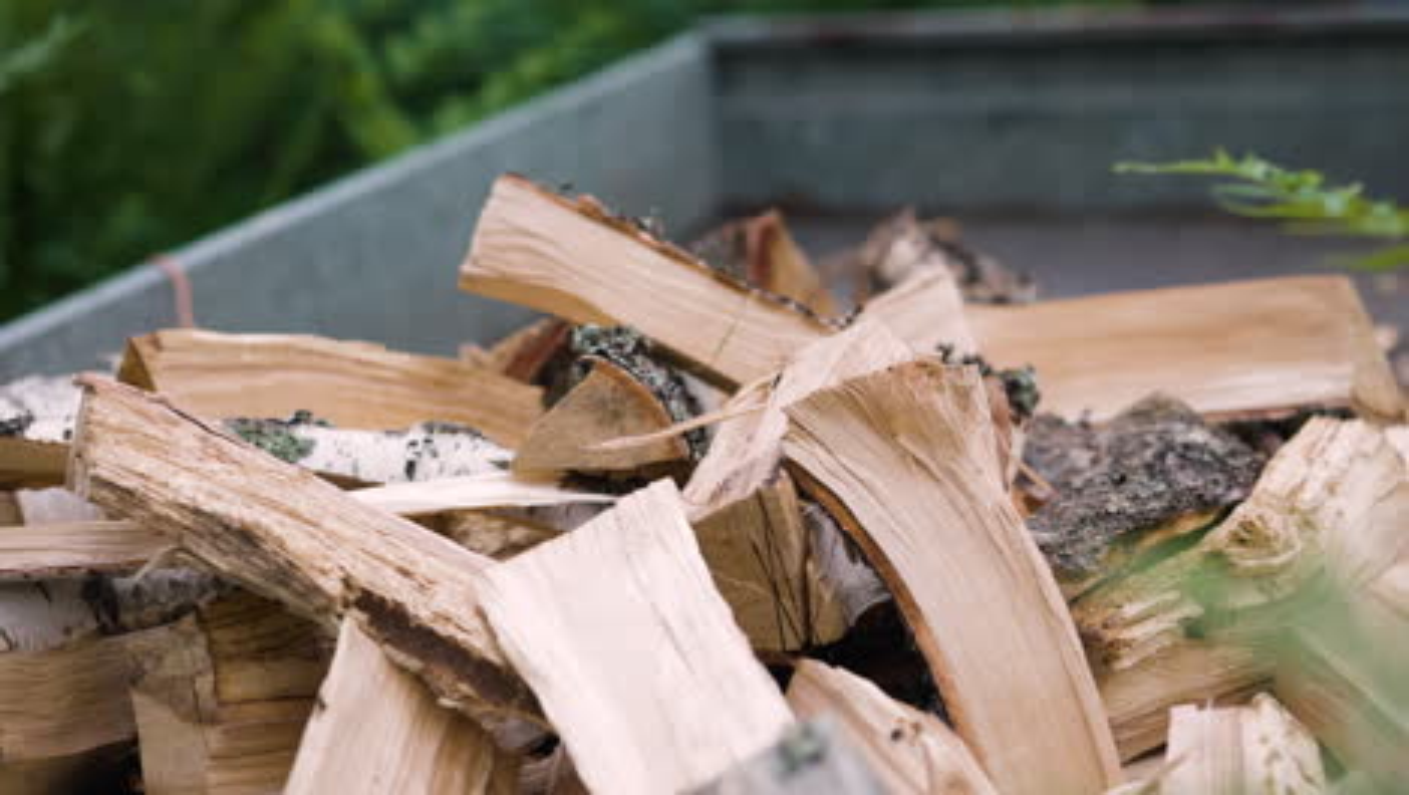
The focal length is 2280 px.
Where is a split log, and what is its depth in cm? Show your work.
Pixel: (293, 540)
Edges: (82, 414), (534, 709)
Apparent span = sqrt((534 - 82)^2 + (709 - 414)^2) = 540 px
Real span: about 27.0 cm
Depth = focal length * real span / apparent span = 2280 * 27.0 / 540 = 114.0 cm
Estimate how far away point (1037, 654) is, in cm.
114.4
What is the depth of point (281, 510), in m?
1.15
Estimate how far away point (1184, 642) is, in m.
1.20
